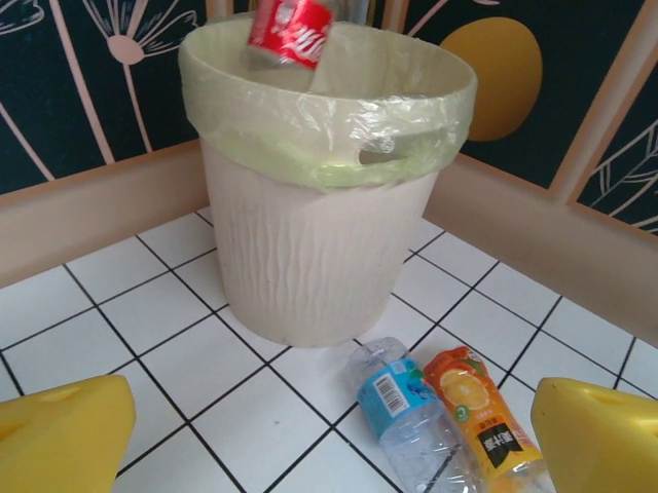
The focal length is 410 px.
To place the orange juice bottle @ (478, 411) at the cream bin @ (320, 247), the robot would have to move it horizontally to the left in the image.
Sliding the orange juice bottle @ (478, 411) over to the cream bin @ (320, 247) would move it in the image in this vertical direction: up.
